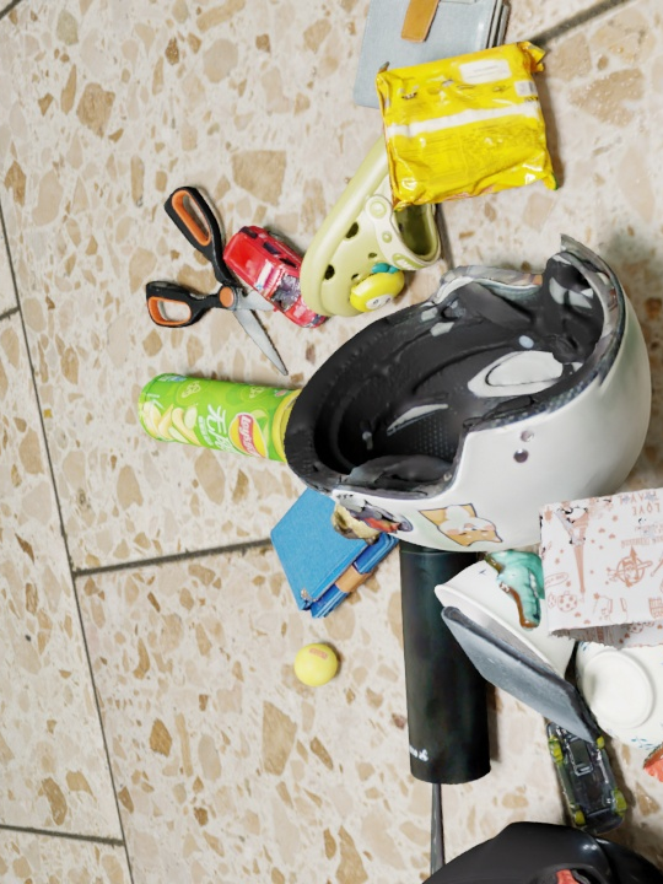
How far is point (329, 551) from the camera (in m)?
1.008
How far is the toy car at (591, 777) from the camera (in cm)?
86.4
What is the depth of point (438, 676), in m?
0.907
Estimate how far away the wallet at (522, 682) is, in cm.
83.9
